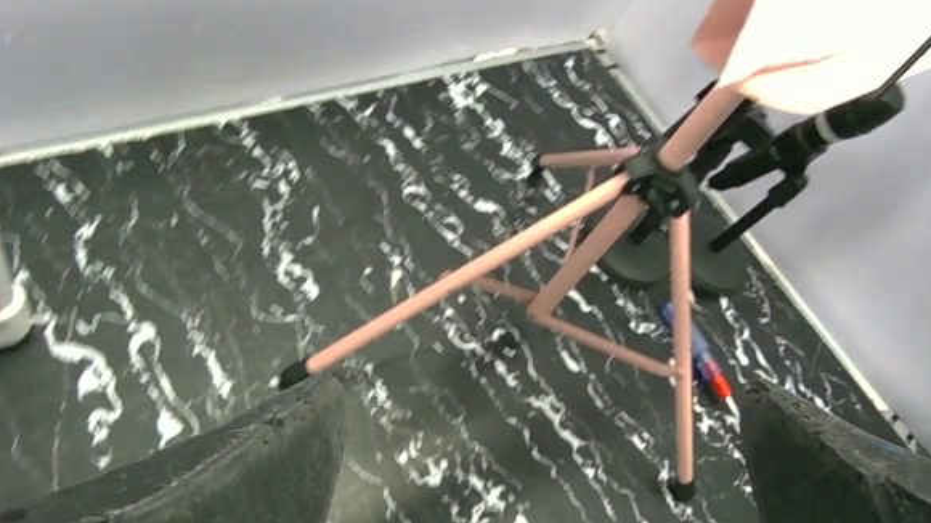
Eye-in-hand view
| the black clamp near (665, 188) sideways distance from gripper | 3.1 in right |
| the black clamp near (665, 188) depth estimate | 18.5 in |
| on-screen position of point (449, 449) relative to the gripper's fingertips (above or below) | below |
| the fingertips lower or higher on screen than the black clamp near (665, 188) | lower |
